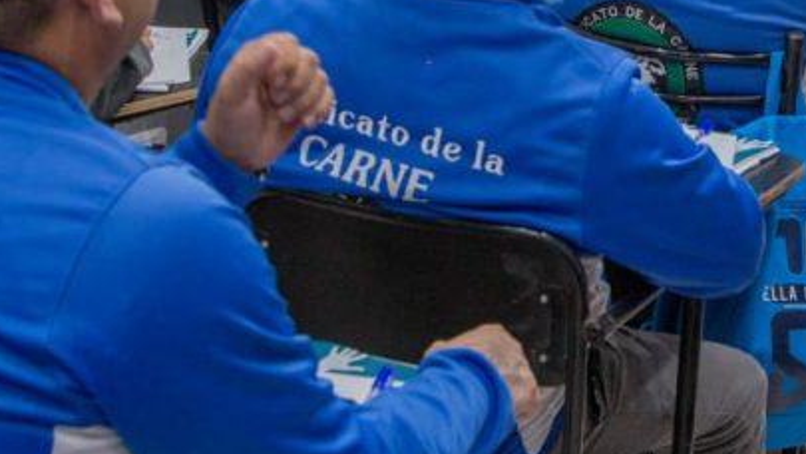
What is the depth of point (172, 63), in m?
2.99
